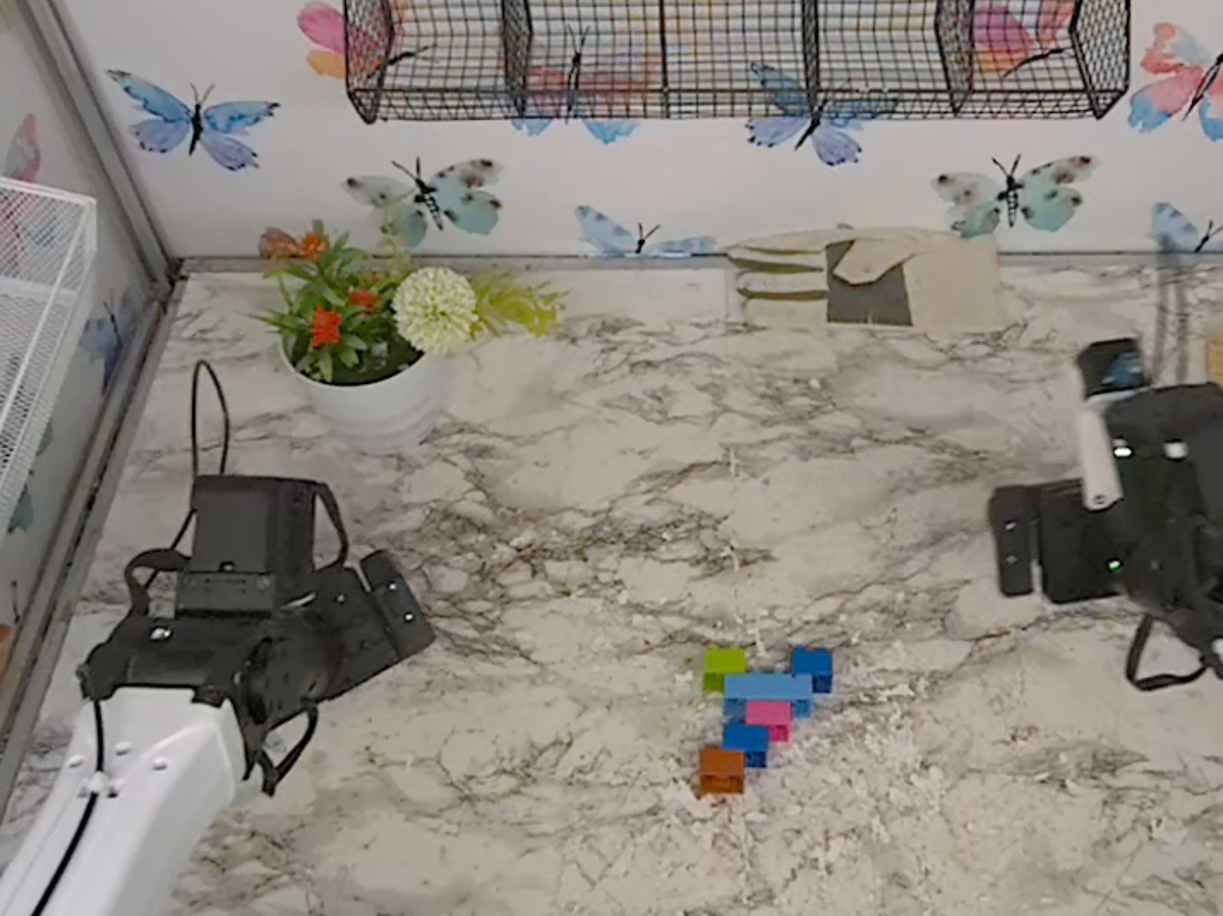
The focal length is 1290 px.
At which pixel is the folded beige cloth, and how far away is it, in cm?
(892, 278), 122.2 cm
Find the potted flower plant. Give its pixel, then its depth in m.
(364, 338), 0.979 m
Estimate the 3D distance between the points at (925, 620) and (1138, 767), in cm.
18.3
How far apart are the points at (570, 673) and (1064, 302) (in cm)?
58.0
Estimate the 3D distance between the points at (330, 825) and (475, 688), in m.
0.137
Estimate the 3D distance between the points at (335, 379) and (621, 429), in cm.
25.0
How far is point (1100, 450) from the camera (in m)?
1.103
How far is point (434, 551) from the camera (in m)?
1.031
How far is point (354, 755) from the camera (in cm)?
92.9
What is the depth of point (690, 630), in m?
0.990
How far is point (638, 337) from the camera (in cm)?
118.7
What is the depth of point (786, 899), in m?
0.864
